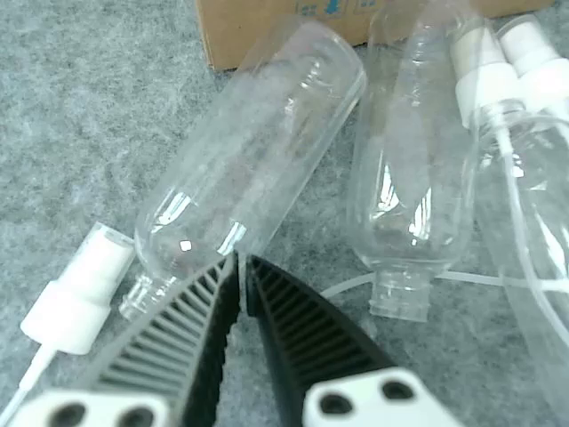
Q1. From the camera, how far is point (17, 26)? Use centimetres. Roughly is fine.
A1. Depth: 20 centimetres.

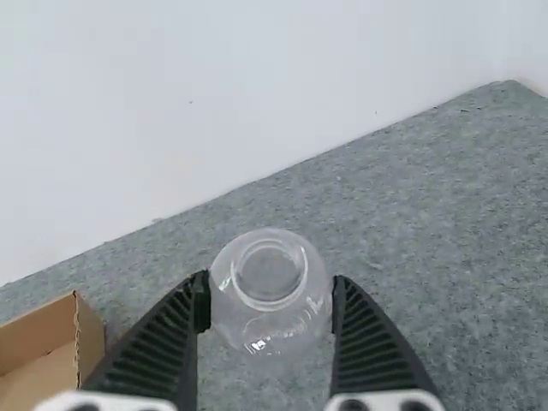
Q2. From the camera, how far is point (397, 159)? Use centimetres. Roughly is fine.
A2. Depth: 50 centimetres.

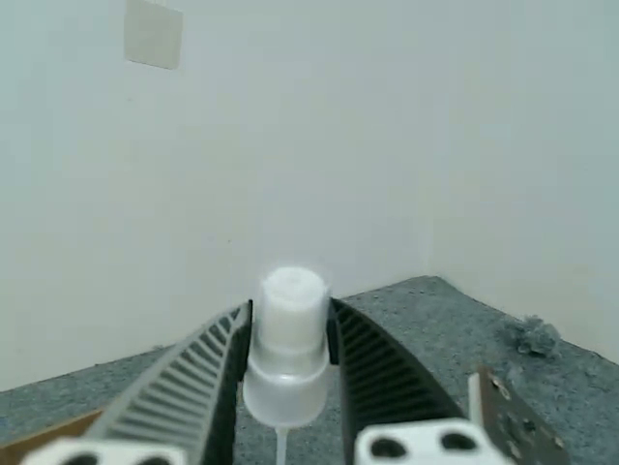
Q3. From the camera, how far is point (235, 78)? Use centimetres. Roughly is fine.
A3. Depth: 52 centimetres.

